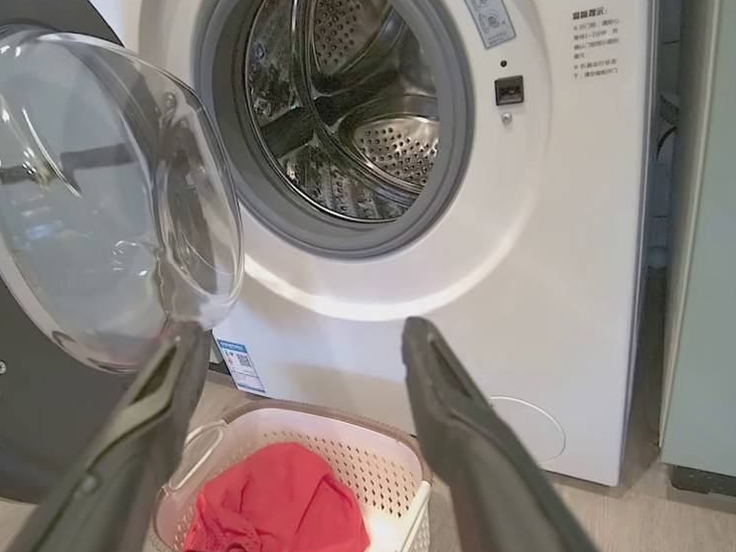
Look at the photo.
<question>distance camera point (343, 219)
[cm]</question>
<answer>60.4 cm</answer>
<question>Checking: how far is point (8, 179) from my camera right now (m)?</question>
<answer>0.275 m</answer>
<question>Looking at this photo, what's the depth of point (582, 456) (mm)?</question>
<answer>593 mm</answer>
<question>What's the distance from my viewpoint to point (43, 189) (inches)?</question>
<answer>11.7 in</answer>
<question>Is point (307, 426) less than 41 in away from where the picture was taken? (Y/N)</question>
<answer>Y</answer>
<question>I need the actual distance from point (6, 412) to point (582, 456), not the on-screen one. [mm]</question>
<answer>574 mm</answer>
